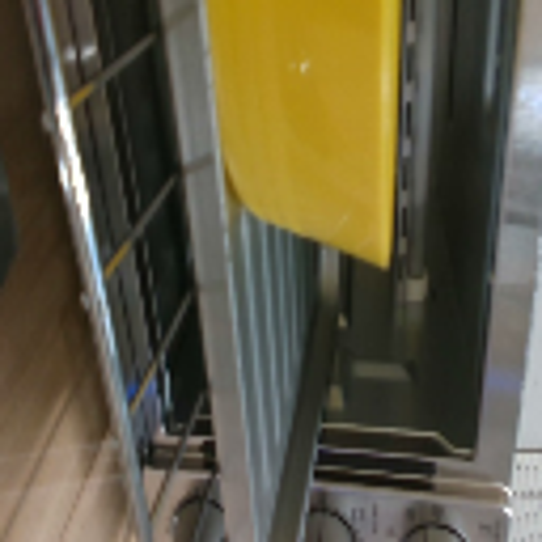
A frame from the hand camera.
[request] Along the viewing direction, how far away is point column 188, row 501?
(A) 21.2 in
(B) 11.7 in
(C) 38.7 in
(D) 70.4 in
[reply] B
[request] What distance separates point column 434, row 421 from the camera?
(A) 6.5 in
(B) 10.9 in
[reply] B
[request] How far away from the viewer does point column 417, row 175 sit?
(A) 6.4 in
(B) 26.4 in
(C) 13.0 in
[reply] C
